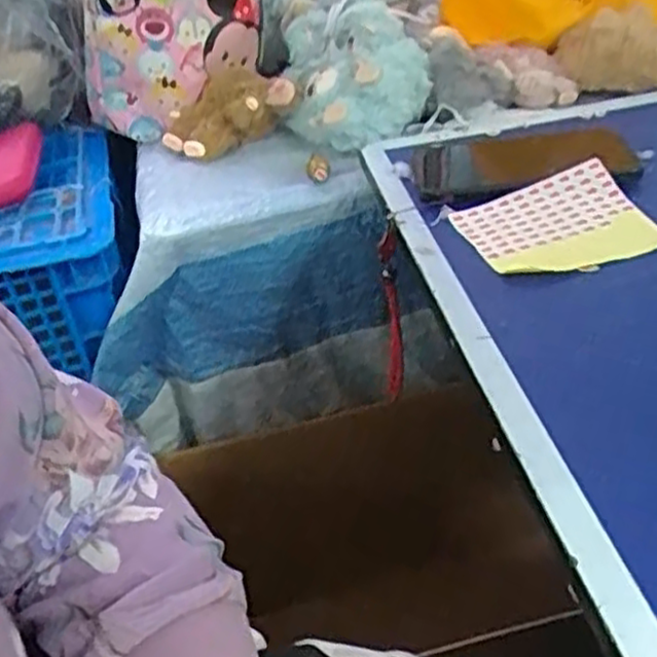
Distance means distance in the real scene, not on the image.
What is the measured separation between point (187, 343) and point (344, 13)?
35.7 centimetres

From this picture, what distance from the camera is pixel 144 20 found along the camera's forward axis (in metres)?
0.701

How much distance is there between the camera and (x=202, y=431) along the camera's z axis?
30.24 inches

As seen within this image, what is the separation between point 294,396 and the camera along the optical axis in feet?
2.450

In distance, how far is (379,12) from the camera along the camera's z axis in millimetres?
712

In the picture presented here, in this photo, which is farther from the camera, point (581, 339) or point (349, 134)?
point (349, 134)

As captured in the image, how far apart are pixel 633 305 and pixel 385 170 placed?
234mm

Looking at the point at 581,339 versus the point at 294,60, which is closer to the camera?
the point at 581,339

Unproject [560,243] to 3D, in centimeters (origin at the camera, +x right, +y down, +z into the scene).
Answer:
(15.6, -5.7, 50.1)

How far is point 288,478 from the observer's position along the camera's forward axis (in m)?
1.006

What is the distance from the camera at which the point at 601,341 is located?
48.0 centimetres

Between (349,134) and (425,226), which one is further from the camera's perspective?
(349,134)

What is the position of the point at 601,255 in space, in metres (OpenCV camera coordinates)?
(0.174, -0.046, 0.475)

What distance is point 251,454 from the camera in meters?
1.024

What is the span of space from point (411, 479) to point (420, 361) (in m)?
0.232

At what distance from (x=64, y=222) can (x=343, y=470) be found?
1.618ft

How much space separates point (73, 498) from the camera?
328mm

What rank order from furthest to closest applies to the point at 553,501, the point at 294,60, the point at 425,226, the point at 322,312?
the point at 294,60 > the point at 322,312 > the point at 425,226 > the point at 553,501

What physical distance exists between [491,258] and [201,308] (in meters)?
0.288

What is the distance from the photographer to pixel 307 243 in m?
0.659

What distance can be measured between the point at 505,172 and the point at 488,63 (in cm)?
10.5

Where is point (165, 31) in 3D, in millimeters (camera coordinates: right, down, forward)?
(-154, -279, 704)

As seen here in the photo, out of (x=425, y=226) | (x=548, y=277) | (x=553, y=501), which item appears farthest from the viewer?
(x=425, y=226)
